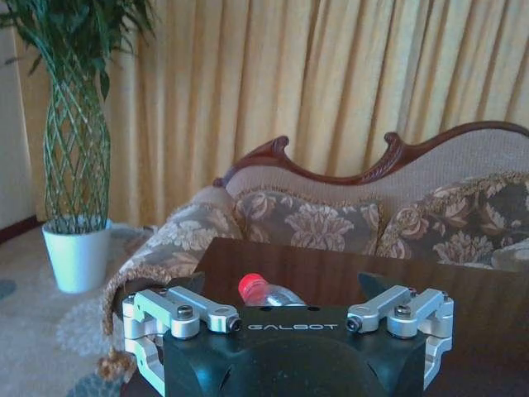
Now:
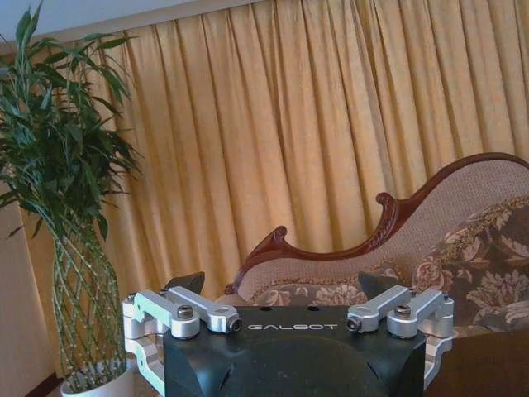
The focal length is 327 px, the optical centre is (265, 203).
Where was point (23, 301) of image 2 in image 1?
[11, 140]
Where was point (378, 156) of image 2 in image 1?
[400, 95]
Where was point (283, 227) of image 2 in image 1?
[286, 138]
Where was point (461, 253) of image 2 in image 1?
[444, 209]
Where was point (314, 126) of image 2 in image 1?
[347, 43]
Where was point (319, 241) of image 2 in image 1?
[315, 162]
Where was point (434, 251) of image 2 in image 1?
[420, 200]
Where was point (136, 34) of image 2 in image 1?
out of view
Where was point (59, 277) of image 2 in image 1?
[53, 123]
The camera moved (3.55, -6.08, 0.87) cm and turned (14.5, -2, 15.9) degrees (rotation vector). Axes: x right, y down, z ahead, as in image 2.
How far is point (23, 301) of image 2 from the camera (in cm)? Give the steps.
Same point in image 1: (11, 140)
Lens distortion: small
Corrected for the turn = (11, 140) rotated by (-14.5, 2, -15.9) degrees = (30, 292)
Disparity in y = 292 - 301 = -9 px, too small to triangulate
Depth: about 218.9 cm
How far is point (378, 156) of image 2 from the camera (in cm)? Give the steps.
Same point in image 1: (400, 95)
Lens distortion: small
Corrected for the turn = (400, 95) rotated by (-14.5, 2, -15.9) degrees = (382, 147)
Disparity in y = 147 - 156 = -9 px, too small to triangulate
Depth: about 213.9 cm
